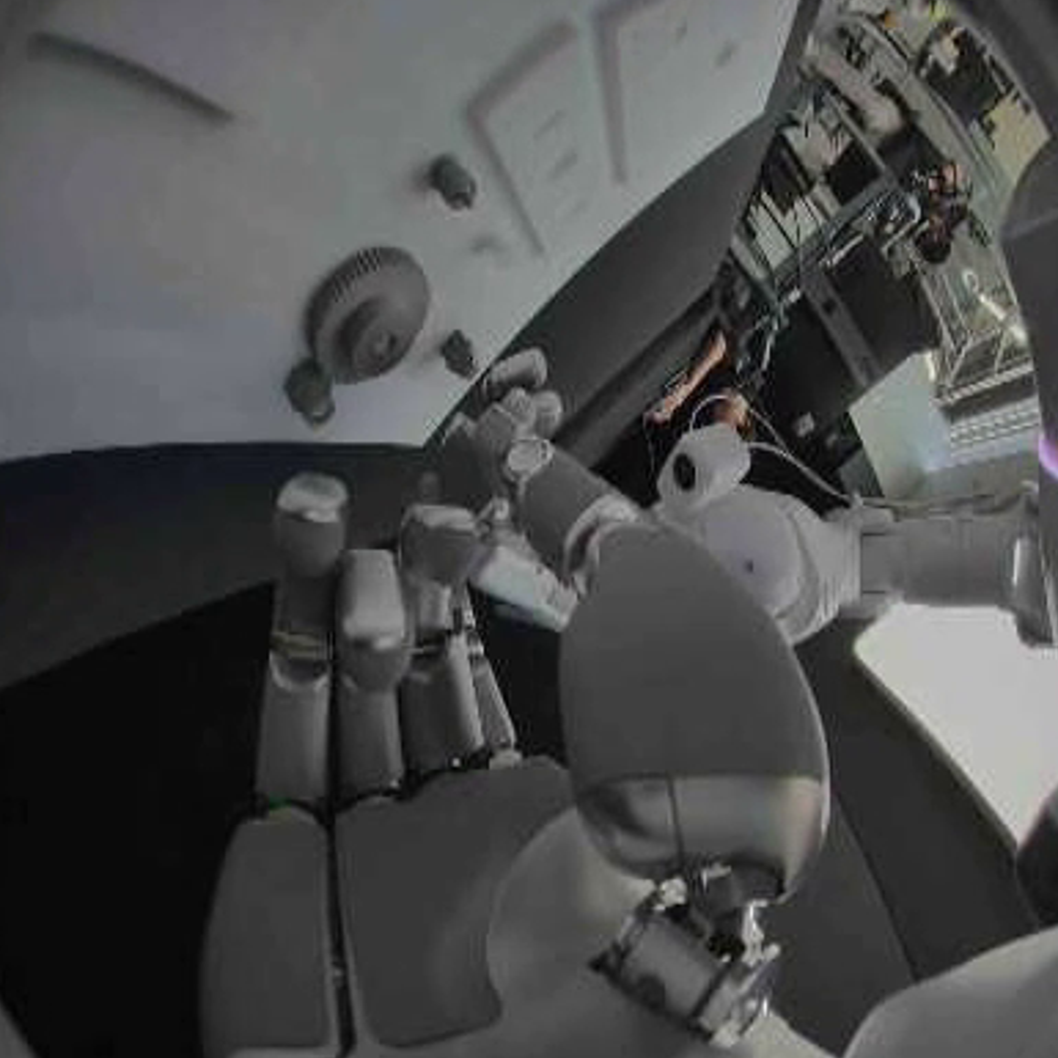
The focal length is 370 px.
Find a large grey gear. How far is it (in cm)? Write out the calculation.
Position in the image: (369, 309)
Opposite edges: (317, 364), (416, 265)
Span in the image = sqrt((416 - 317)**2 + (364 - 265)**2) = 140 px
True span ~ 5.6 cm
Depth = focal length * true span / span in the image = 370 * 5.6 / 140 = 14.8 cm
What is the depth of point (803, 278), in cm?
83.2
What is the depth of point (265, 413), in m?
0.153
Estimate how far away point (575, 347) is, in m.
0.410
